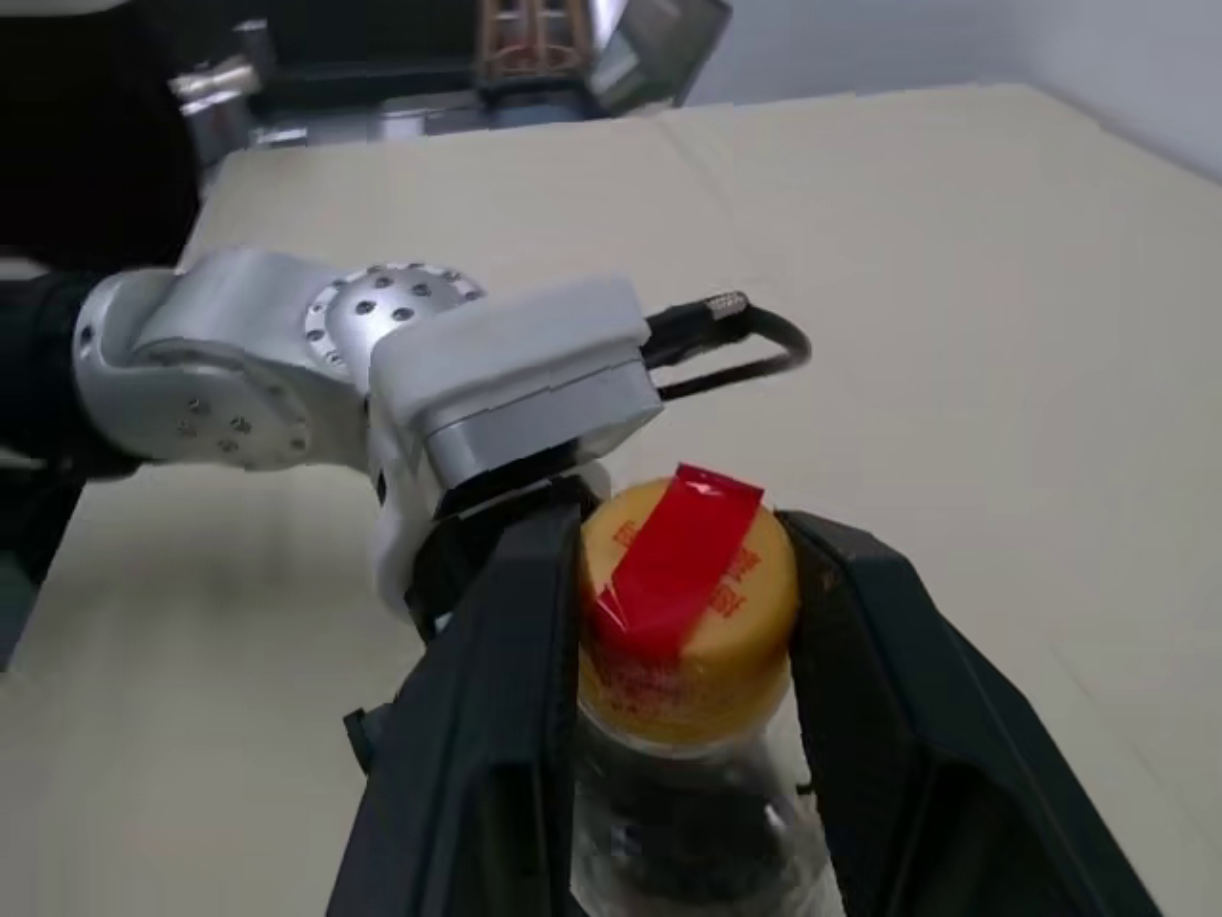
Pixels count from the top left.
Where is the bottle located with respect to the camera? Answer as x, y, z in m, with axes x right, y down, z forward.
0.013, 0.040, 0.100
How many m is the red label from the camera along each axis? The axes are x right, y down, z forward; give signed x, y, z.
0.007, 0.015, 0.086
